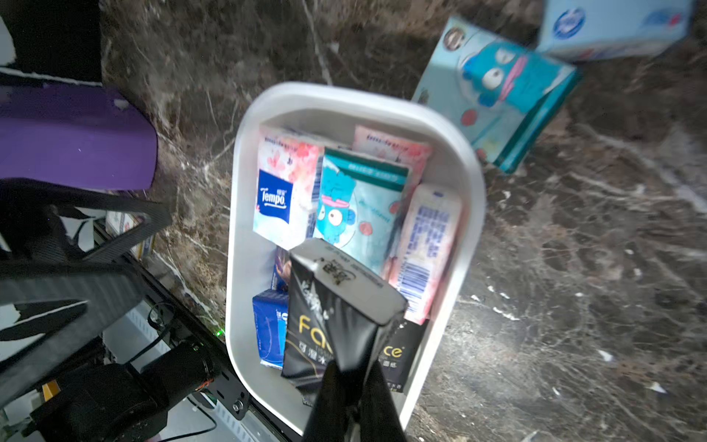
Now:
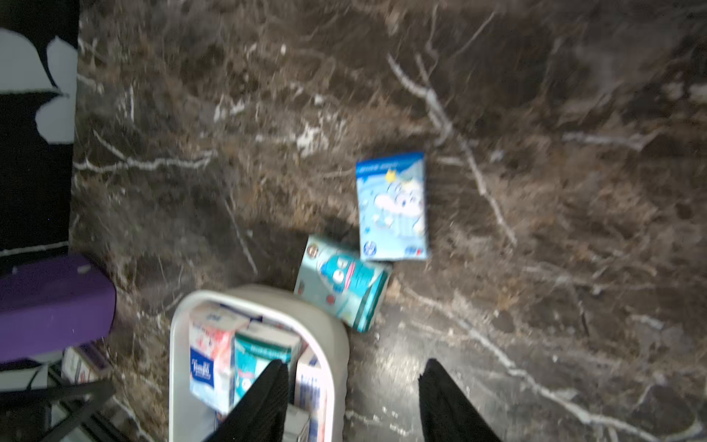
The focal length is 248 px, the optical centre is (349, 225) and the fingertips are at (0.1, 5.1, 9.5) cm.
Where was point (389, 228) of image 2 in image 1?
out of view
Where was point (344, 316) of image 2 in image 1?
[484, 146]
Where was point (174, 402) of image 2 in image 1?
[235, 244]
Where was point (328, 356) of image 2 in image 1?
[470, 177]
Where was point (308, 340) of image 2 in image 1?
[449, 145]
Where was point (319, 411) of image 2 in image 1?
[435, 259]
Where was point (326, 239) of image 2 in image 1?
[476, 25]
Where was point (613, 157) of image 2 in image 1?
out of view
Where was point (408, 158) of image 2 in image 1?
out of view
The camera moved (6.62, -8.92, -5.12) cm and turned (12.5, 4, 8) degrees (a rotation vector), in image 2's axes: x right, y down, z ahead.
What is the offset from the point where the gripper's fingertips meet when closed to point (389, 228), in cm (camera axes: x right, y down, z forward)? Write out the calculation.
In image 1: out of view, so can't triangulate
Depth: about 18.5 cm
Right of the camera = (x - centre x) * depth / focal length = (389 - 349) * 18.5 / 248 = 3.0 cm
Down from the camera = (y - centre y) * depth / focal length = (228 - 225) * 18.5 / 248 = 0.2 cm
From the fingertips = (right, down, depth) - fingertips = (3.0, 0.2, 18.5) - (0.1, 5.1, 9.5) = (2.9, -4.9, 9.0) cm
Between the fingers? no
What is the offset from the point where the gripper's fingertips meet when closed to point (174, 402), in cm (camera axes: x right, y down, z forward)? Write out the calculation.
In image 1: (235, 244)
Lens distortion: small, but non-square pixels can throw off triangulation
Depth: about 22.9 cm
Right of the camera: about -16.2 cm
Down from the camera: about 15.2 cm
From the fingertips = (right, down, depth) - fingertips = (-16.2, 15.2, 22.9) - (0.1, 5.1, 9.5) = (-16.3, 10.1, 13.4) cm
Between the fingers? no
